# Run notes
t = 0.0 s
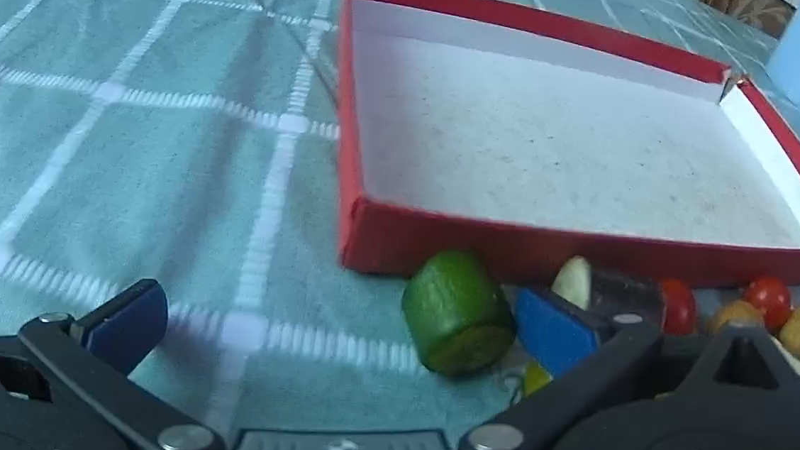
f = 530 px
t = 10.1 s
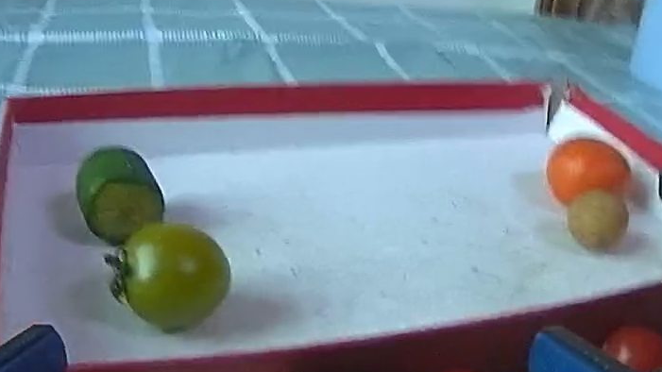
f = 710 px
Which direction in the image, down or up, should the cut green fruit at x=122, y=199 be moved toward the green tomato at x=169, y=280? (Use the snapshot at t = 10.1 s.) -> Down.
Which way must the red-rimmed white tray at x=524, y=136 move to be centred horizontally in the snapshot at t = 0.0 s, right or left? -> Left.
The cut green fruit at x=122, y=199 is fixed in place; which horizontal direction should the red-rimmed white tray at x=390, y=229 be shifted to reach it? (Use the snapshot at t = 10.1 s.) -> Left.
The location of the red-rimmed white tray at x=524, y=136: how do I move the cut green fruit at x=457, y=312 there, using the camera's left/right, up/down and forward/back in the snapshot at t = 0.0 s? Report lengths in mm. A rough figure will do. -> Right: 60 mm, up: 55 mm, forward: 116 mm.
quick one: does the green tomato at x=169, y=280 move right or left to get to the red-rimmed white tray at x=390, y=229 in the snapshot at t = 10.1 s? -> Right.
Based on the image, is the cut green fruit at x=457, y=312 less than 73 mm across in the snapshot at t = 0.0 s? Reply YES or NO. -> YES.
